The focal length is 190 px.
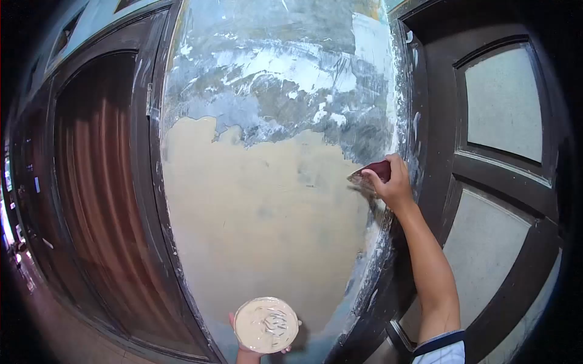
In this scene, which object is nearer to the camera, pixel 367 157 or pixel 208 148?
pixel 208 148

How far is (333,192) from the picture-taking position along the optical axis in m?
0.446

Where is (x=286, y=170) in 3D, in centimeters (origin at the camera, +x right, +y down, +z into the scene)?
(0.4, -3.4, 41.6)

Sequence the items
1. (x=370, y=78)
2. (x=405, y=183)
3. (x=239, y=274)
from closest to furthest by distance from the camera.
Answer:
(x=405, y=183)
(x=370, y=78)
(x=239, y=274)

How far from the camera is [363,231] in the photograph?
0.485 meters

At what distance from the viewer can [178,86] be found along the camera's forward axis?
1.080ft

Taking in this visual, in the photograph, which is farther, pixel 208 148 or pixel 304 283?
pixel 304 283

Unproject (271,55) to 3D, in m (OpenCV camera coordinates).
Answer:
(-0.028, -0.283, 0.336)

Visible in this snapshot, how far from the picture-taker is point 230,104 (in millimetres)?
359

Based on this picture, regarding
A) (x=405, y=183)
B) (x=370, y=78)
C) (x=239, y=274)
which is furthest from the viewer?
(x=239, y=274)

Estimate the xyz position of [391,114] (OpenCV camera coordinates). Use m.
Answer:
(0.277, -0.184, 0.403)

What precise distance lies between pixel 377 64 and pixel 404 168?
278 millimetres

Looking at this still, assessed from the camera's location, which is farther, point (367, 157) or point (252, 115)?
point (367, 157)

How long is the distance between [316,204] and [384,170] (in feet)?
0.599

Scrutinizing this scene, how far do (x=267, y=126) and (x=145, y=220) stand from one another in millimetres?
428

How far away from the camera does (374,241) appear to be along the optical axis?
50.0 centimetres

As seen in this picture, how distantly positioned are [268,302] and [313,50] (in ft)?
2.020

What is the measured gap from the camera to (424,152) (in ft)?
1.274

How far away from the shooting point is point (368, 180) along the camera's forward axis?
0.412 meters

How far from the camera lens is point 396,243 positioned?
45.6cm

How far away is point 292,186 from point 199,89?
0.309 meters

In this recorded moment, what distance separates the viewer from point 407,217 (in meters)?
0.332

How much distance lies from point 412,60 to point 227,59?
46.0 centimetres
